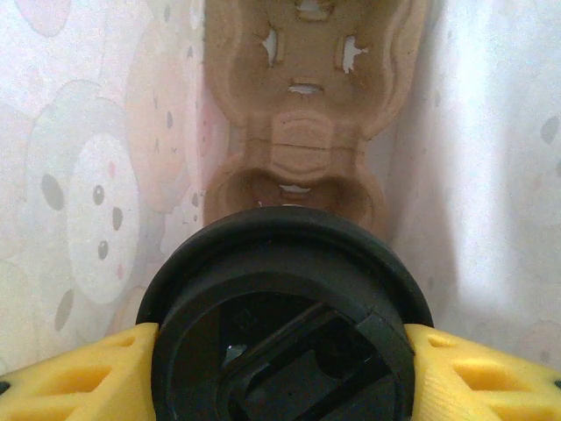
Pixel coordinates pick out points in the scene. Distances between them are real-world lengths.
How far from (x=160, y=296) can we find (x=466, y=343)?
7.6cm

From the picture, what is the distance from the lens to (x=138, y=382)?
7.9 centimetres

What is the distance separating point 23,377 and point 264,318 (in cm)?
4.9

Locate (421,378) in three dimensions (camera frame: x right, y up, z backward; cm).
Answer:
(3.3, -3.8, -7.9)

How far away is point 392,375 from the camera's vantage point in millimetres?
76

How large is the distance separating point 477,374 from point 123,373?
0.073m

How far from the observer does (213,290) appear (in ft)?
0.249

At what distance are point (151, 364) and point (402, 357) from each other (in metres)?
0.060

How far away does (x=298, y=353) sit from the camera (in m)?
0.081

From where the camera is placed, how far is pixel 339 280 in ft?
0.253

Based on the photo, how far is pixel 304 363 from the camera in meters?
0.081

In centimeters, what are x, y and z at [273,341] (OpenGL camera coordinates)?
(-0.2, -3.0, -8.0)

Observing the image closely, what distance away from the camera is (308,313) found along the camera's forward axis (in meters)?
0.078

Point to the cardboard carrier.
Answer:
(298, 132)

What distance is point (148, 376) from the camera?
0.275 feet

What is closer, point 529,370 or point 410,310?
point 529,370
